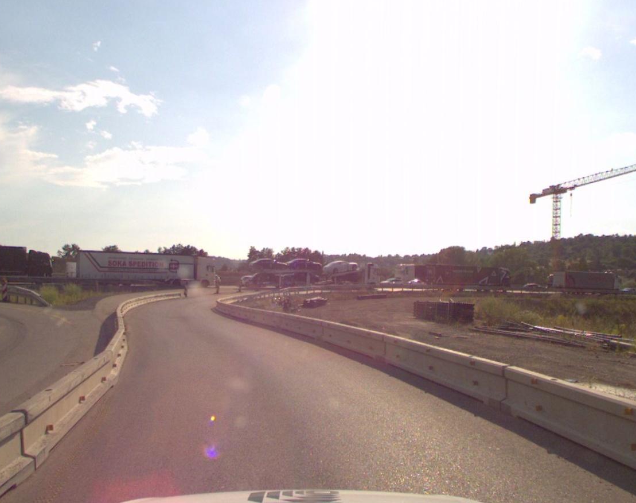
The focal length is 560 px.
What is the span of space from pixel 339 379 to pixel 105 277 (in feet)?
198

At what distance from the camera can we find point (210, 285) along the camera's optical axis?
69.6 meters

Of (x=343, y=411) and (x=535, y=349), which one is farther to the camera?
(x=535, y=349)

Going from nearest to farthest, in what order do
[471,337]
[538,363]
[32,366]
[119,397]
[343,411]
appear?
[343,411]
[119,397]
[32,366]
[538,363]
[471,337]

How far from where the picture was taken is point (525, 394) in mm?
6059

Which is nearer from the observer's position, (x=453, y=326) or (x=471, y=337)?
(x=471, y=337)

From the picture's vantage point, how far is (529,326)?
23986mm

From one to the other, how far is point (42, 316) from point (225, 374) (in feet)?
57.6

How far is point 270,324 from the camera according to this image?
18995mm

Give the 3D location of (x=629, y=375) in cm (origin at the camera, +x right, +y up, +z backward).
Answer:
(677, -269, -1252)

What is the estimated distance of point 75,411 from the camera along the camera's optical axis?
592 centimetres

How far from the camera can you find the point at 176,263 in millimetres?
67340

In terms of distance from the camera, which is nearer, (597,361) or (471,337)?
(597,361)

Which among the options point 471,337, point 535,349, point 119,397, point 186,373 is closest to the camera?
point 119,397

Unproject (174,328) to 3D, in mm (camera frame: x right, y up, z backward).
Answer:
(-4779, -2496, -17832)

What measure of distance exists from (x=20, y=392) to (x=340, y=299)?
189ft

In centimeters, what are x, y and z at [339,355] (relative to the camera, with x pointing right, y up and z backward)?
(40, -207, -1114)

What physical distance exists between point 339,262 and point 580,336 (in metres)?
59.1

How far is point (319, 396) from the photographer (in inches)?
285

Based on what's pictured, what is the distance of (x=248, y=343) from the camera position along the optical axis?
13695 mm

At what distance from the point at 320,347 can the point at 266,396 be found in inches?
212

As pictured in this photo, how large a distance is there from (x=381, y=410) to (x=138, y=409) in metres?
2.92

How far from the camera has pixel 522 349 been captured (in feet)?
55.3
